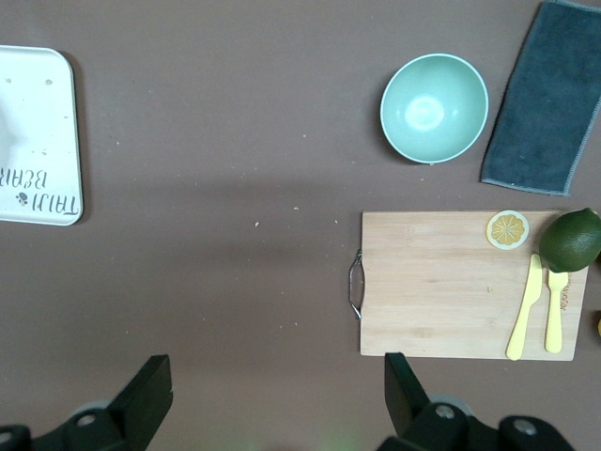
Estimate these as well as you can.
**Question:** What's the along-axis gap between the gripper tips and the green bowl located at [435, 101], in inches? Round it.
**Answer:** 14 in from the fingertips.

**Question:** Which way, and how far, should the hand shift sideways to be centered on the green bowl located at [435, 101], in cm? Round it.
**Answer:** Just about 19 cm right.

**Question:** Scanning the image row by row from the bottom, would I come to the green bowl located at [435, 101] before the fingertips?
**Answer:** No.

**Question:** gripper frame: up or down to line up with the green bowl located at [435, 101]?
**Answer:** It's up.

